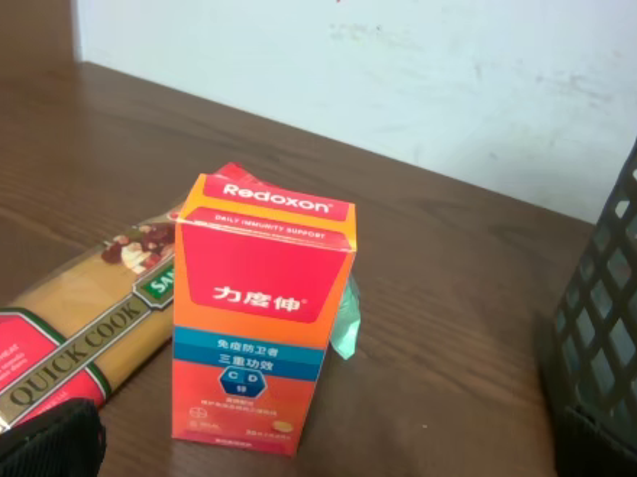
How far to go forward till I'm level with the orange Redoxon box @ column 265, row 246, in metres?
about 0.091 metres
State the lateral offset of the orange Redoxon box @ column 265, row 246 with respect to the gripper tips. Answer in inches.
left: 0.9 inches
